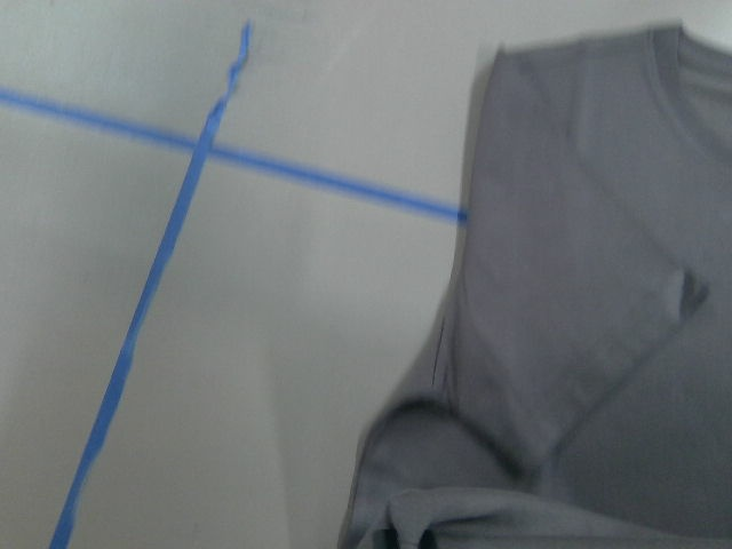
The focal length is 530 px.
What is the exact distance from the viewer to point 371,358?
0.33 metres

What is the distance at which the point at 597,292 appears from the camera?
0.34 metres

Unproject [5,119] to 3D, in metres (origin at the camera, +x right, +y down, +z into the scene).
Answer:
(-0.248, -0.109, 0.363)

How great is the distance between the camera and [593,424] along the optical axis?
1.066 ft

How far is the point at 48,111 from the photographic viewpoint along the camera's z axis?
1.198 feet

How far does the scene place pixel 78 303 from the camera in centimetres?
33.4

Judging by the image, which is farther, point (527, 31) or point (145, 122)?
point (527, 31)

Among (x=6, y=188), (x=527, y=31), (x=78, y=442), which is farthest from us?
(x=527, y=31)

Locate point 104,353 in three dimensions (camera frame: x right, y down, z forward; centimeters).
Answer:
(-16.1, 4.7, 32.7)

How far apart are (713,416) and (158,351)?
345mm

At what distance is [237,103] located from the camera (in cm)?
37.1

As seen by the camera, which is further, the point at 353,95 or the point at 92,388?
the point at 353,95

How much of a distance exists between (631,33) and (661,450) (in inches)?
11.56

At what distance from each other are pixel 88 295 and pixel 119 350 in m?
0.04

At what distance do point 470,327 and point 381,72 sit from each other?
19.1cm

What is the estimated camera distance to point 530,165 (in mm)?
364

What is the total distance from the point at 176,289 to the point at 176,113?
12.5 centimetres

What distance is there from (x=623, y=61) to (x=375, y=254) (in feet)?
0.77

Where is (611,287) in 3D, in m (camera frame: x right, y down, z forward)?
(0.159, 0.006, 0.345)

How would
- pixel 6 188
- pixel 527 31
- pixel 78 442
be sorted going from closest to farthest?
pixel 78 442 < pixel 6 188 < pixel 527 31

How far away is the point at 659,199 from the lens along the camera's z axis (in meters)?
0.36

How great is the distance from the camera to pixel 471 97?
0.38 metres

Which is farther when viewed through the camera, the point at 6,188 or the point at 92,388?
the point at 6,188
